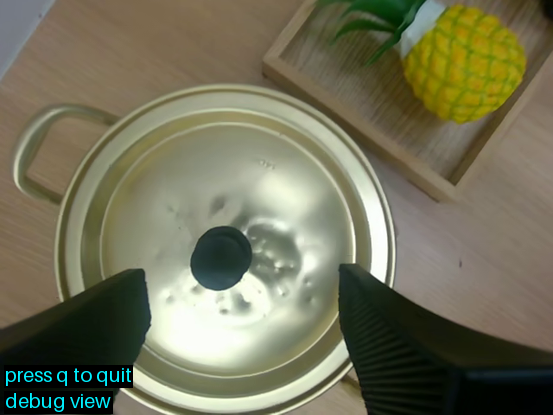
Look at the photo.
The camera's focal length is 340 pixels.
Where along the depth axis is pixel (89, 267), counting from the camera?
approximately 0.166 m
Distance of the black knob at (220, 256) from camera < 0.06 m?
no
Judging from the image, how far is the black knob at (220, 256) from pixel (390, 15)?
approximately 0.161 m
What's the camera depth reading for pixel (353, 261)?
approximately 0.171 m
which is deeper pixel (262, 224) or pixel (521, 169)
pixel (521, 169)
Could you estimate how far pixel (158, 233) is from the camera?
approximately 0.166 m
